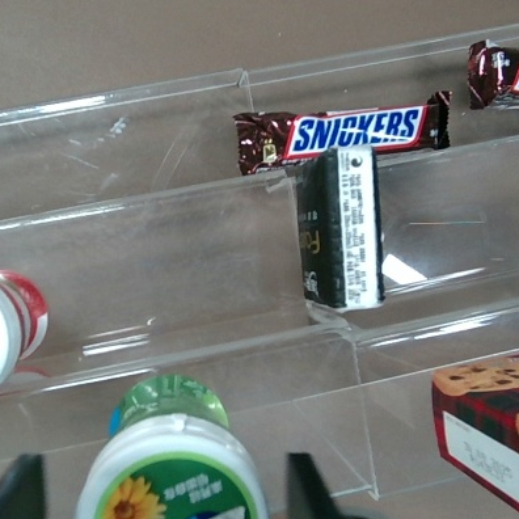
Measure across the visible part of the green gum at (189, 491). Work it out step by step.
Actual size ~ 4.9 cm
Edge pixels: (81, 491), (261, 491)
Size in the image = 261 - 81 = 180 px
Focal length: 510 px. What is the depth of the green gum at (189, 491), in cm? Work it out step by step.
Distance = focal length * actual size / size in the image = 510 * 4.9 / 180 = 13.9 cm
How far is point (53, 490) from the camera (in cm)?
22.5
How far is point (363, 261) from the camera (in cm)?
23.2
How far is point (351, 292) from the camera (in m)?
0.234
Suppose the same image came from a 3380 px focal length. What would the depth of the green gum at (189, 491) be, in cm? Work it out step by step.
Distance = focal length * actual size / size in the image = 3380 * 4.9 / 180 = 92.0 cm
